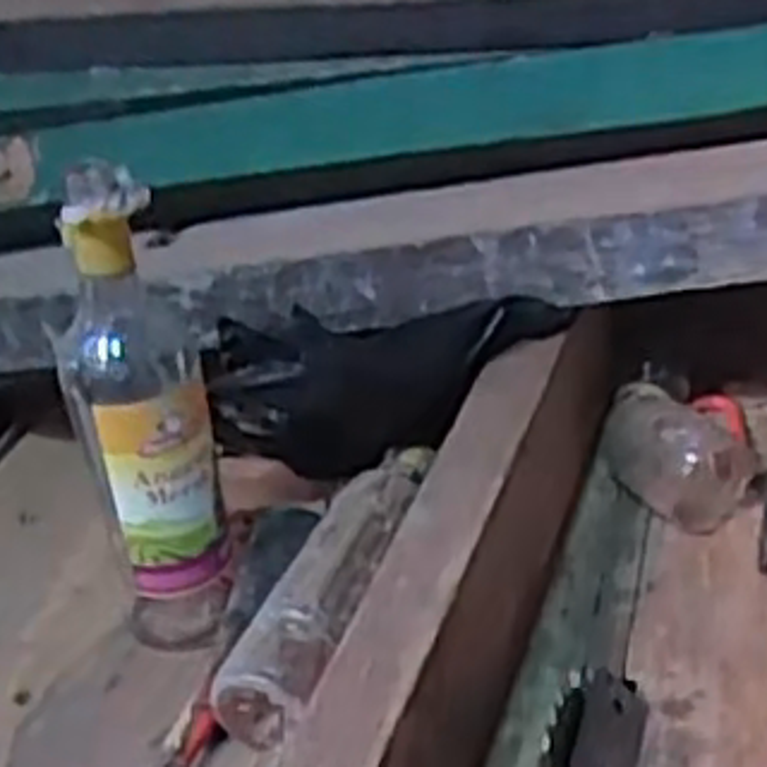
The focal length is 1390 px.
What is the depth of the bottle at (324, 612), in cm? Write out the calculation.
Endpoints: (419, 447), (229, 737)
Real span: about 19.5 cm
Span in the image = sqrt((419 - 229)^2 + (737 - 447)^2) = 347 px
Depth = focal length * real span / span in the image = 1390 * 19.5 / 347 = 78.1 cm
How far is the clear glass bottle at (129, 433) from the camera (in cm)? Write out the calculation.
Endpoints: (82, 160), (191, 648)
Real span: about 27.1 cm
Span in the image = sqrt((191 - 82)^2 + (648 - 160)^2) = 500 px
Depth = focal length * real span / span in the image = 1390 * 27.1 / 500 = 75.3 cm
